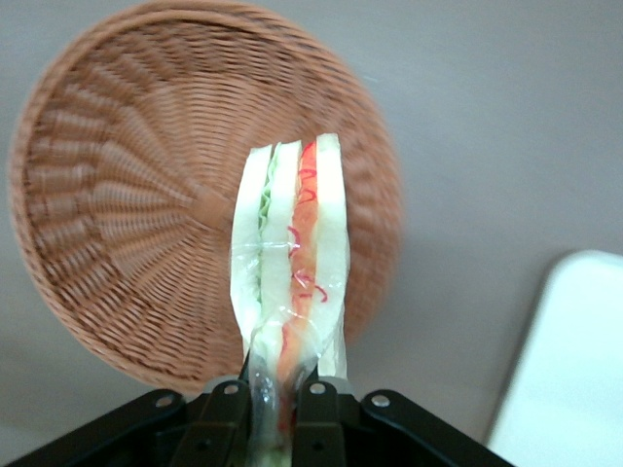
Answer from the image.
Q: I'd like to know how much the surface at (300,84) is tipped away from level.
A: 66 degrees
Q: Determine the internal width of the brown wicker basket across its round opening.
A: 269 mm
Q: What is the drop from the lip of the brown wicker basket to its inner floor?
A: 47 mm
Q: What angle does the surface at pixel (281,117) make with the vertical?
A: 87 degrees
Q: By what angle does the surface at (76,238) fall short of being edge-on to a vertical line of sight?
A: 35 degrees
